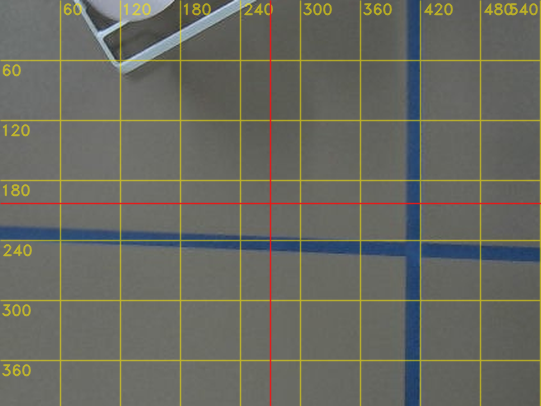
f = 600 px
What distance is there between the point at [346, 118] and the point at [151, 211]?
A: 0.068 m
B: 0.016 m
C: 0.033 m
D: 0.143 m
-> D: 0.143 m
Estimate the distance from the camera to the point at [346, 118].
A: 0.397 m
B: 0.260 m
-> A: 0.397 m
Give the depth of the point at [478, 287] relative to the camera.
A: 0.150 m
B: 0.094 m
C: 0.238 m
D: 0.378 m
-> D: 0.378 m
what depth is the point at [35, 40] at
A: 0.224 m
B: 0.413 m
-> B: 0.413 m
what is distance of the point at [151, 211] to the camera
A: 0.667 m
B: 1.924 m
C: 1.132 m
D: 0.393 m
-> D: 0.393 m
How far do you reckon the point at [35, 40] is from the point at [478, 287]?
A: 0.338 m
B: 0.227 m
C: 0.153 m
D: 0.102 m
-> A: 0.338 m
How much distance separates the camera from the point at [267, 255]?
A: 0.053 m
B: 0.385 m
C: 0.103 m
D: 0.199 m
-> B: 0.385 m
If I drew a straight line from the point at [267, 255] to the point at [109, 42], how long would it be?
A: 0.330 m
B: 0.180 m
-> B: 0.180 m
